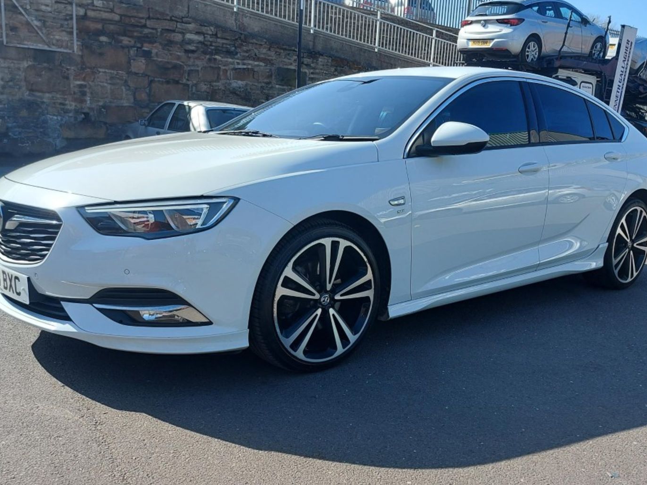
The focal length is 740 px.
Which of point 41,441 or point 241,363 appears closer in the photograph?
point 41,441

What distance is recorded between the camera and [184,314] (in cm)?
348

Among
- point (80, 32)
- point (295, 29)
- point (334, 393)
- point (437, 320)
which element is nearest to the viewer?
point (334, 393)

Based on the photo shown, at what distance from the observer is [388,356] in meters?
4.28

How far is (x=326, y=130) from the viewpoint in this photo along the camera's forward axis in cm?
452

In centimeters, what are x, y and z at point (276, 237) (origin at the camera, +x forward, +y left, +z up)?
(359, 23, 2)

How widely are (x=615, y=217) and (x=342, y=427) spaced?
11.6 feet

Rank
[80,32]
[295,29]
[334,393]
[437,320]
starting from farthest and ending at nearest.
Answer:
[295,29], [80,32], [437,320], [334,393]

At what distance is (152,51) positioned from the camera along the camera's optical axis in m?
16.7

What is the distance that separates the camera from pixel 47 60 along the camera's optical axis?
15.3 metres

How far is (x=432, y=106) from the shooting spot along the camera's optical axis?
447cm

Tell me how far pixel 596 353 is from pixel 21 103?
13468 millimetres

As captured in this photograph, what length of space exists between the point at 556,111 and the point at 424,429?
9.94 feet

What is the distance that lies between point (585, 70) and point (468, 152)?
45.4 feet

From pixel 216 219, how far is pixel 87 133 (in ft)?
44.2

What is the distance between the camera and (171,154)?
3992mm

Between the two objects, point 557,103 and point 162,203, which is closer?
point 162,203

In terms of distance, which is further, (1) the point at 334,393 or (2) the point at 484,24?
(2) the point at 484,24

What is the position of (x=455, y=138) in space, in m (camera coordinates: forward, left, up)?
(4.18, -0.75, 0.59)

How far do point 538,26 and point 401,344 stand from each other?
12930 mm

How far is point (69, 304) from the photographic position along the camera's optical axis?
3.50 meters

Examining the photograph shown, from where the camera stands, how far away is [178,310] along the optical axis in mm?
3460

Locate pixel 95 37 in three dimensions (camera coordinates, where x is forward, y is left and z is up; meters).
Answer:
(15.92, 4.71, 4.25)
